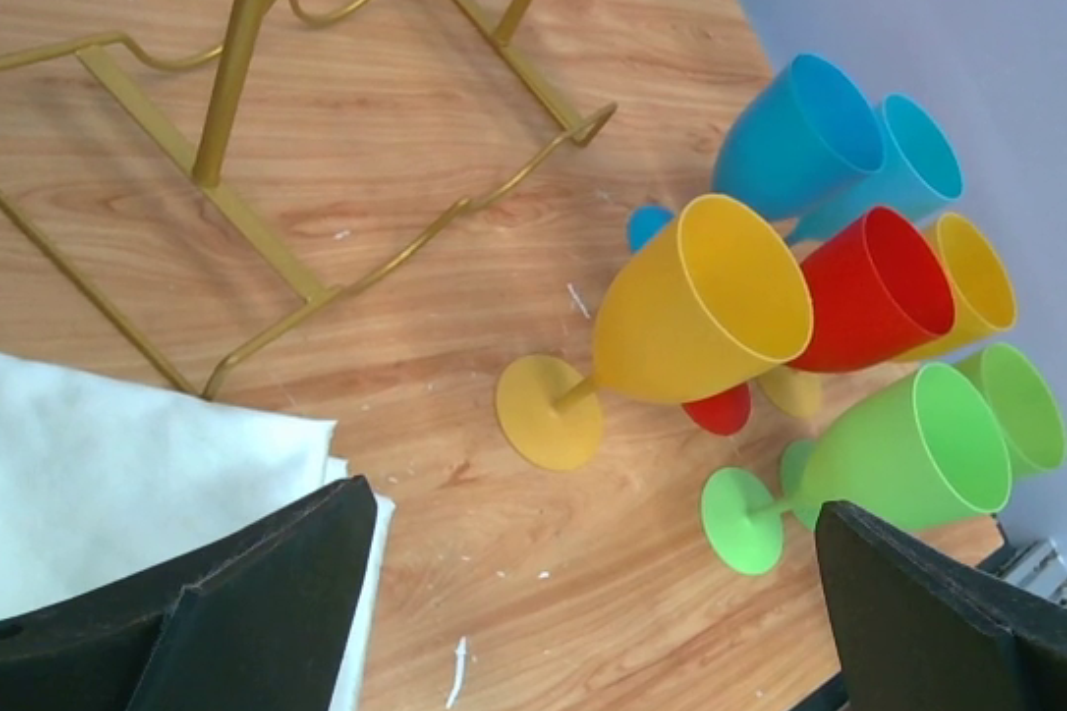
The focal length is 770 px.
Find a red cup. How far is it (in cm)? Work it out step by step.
Position in the image: (883, 299)
Edges: (832, 239), (884, 360)
Apparent size = √((884 − 832)² + (360 − 239)²) = 132 px
True size ≈ 7.5 cm
Depth = focal length × true size ÷ apparent size = 770 × 7.5 ÷ 132 = 43.8 cm
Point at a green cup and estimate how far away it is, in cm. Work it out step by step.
Position in the image: (1001, 372)
Edges: (986, 346), (1051, 468)
Apparent size = √((1051 − 986)² + (468 − 346)²) = 138 px
True size ≈ 8.1 cm
Depth = focal length × true size ÷ apparent size = 770 × 8.1 ÷ 138 = 45.2 cm
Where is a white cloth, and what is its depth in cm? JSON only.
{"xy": [93, 480], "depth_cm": 30.0}
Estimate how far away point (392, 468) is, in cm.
39.1
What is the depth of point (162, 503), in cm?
31.0
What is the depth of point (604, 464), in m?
0.470
